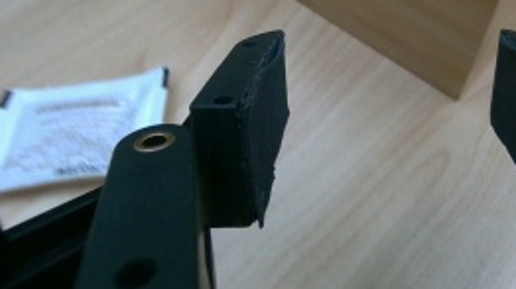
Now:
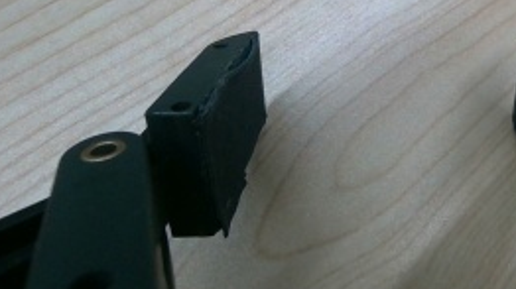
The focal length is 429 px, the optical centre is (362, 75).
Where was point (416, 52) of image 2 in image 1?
[303, 257]
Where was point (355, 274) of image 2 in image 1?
out of view
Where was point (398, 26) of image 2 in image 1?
[289, 235]
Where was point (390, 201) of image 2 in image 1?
out of view
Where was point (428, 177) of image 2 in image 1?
out of view
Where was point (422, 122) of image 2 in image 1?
out of view
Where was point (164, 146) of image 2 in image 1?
on the gripper
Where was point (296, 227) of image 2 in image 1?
out of view
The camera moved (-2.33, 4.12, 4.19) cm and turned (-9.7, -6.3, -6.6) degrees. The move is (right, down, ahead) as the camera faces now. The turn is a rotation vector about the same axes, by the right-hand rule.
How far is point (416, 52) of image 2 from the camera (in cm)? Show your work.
Same point in image 1: (303, 257)
Lens distortion: small
With the camera's turn undone = (303, 257) rotated by (9.7, 6.3, 6.6) degrees = (337, 170)
Parallax in y = 170 - 52 = 118 px
Pixels from centre = 170 - 75 = 95 px
Depth = (focal length * move down - pixels from centre * move ahead) / parallax = (429 * 4.12 - 95 * 4.19) / 118 = (1767.48 - 398.05) / 118 = 1369.43 / 118 = 11.6 cm
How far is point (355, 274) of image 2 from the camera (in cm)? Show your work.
Same point in image 1: out of view, so can't triangulate
Depth by eye: about 8.9 cm
